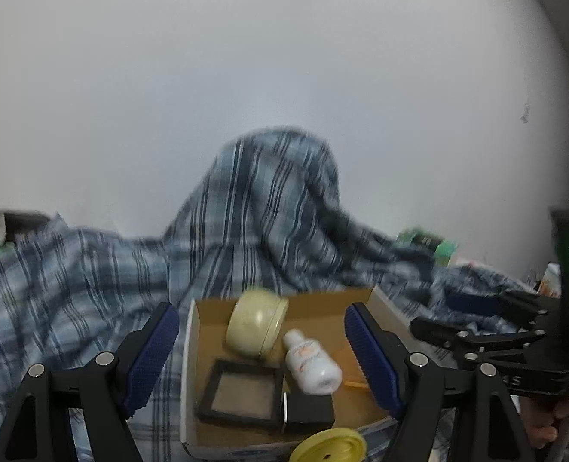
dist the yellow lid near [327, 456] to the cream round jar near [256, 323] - 13.8 cm
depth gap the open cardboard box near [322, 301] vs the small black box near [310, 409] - 15.1 cm
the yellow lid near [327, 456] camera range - 13.9 cm
